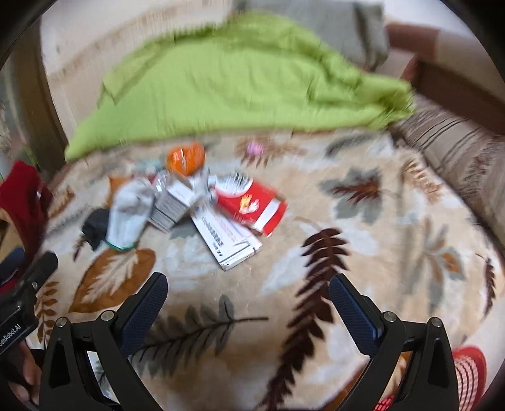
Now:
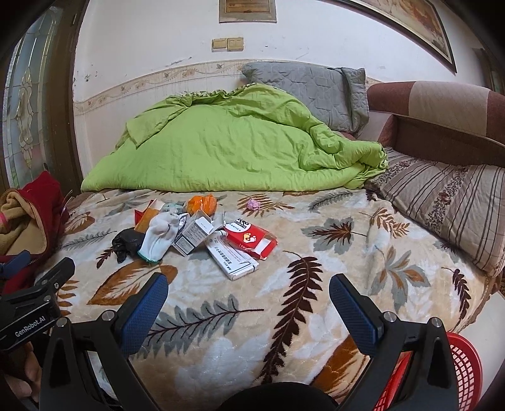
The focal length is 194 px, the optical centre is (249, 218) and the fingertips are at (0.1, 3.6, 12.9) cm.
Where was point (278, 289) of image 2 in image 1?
[289, 285]
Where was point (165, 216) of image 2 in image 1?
[132, 186]
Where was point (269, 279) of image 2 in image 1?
[276, 267]
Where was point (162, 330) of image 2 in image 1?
[142, 346]
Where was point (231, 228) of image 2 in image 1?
[223, 190]
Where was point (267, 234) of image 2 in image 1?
[274, 194]
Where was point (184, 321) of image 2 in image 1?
[166, 334]
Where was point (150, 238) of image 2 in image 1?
[117, 218]
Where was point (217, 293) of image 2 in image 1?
[205, 294]
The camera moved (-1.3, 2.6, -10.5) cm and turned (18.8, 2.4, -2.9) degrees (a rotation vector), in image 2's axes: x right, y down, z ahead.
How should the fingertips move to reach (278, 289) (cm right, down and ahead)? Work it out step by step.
Match in image 1: (289, 285)
Lens distortion: small
Corrected for the turn = (289, 285) rotated by (-18.8, -2.4, 2.9) degrees = (282, 370)
Disparity in y = 370 - 289 = 81 px
Pixels from centre = 370 - 218 = 152 px
Depth = (focal length * move down - pixels from centre * move ahead) / disparity = (194 * 2.6 - 152 * (-10.5)) / 81 = (504.4 - (-1596)) / 81 = 2100.4 / 81 = 25.9 cm
Right of the camera ≈ 4.2 cm
Down from the camera ≈ 10.0 cm
Offset = (right, down, depth) - fingertips = (4.2, 10.0, 25.9) - (0.1, 3.6, 12.9) = (4.1, 6.4, 13.0) cm
Between the fingers? no
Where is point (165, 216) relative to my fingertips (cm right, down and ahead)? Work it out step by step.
Match in image 1: (132, 186)
Lens distortion: too large to triangulate
Depth by eye ≈ 31.7 cm
Right of the camera ≈ -14.6 cm
Down from the camera ≈ -0.4 cm
Offset = (right, down, depth) - fingertips = (-14.6, -0.4, 31.7) - (0.1, 3.6, 12.9) = (-14.7, -4.0, 18.8) cm
Between the fingers? no
